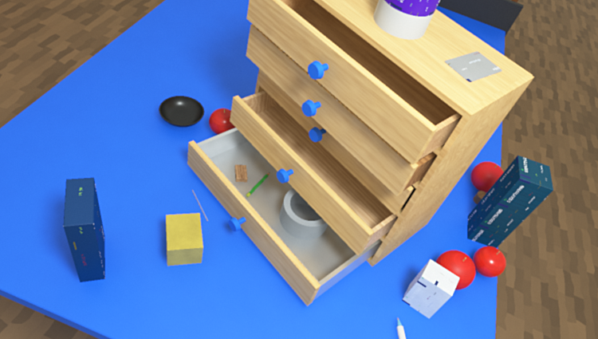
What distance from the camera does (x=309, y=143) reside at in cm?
98.2

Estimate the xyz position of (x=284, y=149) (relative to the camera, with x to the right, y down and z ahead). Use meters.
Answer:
(-0.028, -0.037, 0.862)

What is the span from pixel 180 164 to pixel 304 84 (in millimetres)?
367

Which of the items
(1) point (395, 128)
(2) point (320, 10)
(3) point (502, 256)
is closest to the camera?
(1) point (395, 128)

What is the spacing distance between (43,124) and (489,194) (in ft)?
3.17

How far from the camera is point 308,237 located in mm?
908

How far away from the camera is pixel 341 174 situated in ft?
3.09

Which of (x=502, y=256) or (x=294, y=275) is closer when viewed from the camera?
(x=294, y=275)

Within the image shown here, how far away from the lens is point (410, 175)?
67.8 centimetres

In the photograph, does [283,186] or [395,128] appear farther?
[283,186]

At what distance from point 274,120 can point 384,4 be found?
1.267ft

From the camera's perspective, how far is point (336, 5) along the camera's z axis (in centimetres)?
73.9

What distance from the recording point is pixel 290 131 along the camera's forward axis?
0.99 metres

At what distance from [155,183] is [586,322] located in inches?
64.76

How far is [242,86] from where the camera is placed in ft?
3.95

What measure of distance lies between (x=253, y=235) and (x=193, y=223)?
115 millimetres

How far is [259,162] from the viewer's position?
3.362 ft

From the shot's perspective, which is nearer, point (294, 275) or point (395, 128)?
point (395, 128)

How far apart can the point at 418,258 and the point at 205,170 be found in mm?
479

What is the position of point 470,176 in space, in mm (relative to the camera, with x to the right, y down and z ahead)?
(436, 18, 1160)

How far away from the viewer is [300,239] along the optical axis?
912mm

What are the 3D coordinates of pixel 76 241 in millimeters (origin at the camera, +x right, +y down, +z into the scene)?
(-331, 107, 688)

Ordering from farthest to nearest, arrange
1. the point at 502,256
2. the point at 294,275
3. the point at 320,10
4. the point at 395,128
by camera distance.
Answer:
the point at 502,256 → the point at 320,10 → the point at 294,275 → the point at 395,128
